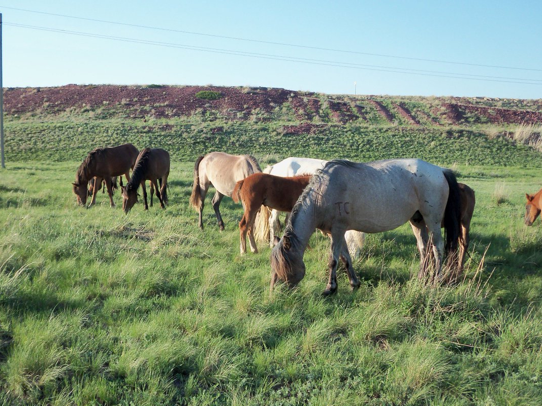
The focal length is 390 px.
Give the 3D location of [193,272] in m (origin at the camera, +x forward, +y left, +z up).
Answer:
(5.63, 1.13, -1.02)

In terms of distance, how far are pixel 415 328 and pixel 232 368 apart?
2201mm

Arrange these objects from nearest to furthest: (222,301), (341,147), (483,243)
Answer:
(222,301) → (483,243) → (341,147)

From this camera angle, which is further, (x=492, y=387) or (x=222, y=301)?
(x=222, y=301)

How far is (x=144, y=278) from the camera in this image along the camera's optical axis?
5.20 meters

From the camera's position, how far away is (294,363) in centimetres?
356

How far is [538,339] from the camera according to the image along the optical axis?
4004 millimetres

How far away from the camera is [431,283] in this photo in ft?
17.2

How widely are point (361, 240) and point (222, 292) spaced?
3260 millimetres

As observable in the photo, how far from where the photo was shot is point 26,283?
475 cm

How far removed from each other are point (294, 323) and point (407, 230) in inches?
228

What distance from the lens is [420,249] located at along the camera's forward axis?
243 inches

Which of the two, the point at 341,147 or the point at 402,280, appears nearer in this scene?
the point at 402,280

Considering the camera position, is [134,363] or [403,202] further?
[403,202]

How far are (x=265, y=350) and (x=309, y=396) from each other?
71 cm

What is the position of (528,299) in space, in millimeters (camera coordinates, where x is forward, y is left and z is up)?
(5267, -3448, -1289)

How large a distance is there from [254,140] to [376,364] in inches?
1061

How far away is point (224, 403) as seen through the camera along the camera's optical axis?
308 cm

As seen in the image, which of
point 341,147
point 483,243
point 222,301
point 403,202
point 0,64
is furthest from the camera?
point 341,147

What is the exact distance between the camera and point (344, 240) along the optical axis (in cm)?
553

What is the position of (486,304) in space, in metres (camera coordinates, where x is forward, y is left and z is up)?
(4.83, -2.66, -1.25)

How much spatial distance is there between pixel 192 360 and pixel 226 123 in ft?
109

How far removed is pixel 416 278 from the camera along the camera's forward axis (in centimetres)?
510
